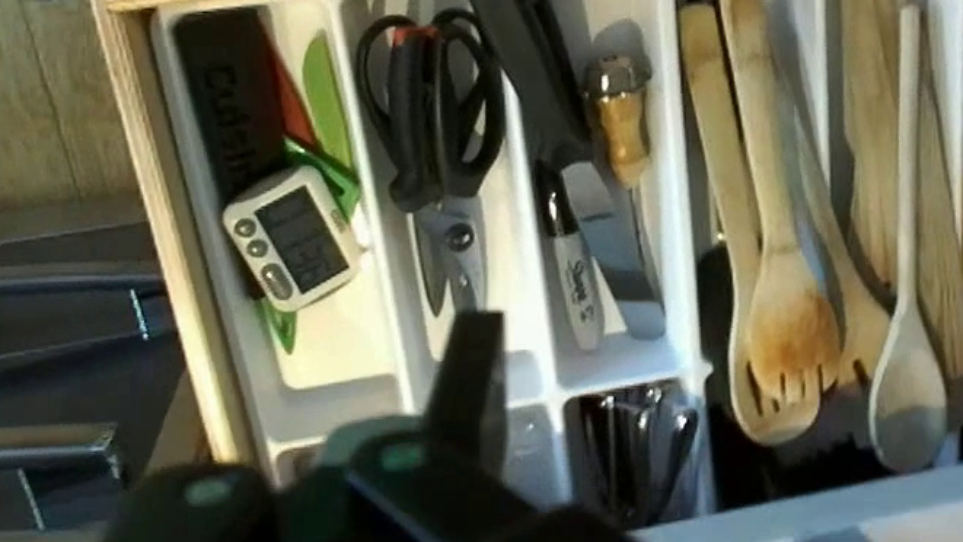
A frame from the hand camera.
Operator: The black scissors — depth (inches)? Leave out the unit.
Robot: 24.2
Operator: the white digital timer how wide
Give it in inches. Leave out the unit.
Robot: 2.4
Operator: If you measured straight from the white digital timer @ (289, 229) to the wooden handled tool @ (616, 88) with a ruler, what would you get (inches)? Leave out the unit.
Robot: 8.4
